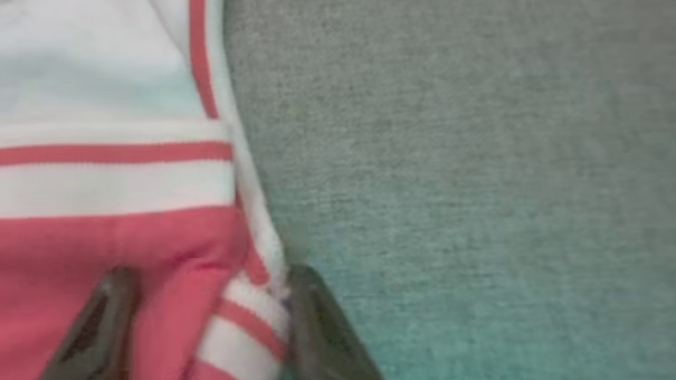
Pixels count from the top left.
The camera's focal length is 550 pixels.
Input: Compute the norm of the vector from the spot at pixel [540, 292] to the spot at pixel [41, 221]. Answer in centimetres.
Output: 8.9 centimetres
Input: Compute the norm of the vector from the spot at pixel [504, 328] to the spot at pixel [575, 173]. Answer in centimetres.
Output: 3.4 centimetres
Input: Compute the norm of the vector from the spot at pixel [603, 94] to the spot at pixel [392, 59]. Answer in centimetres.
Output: 4.1 centimetres
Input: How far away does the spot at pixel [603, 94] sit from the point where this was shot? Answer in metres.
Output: 0.125 metres
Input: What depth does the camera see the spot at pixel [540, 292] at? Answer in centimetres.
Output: 10.5 centimetres
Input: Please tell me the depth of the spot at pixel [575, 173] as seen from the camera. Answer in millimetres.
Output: 116 millimetres
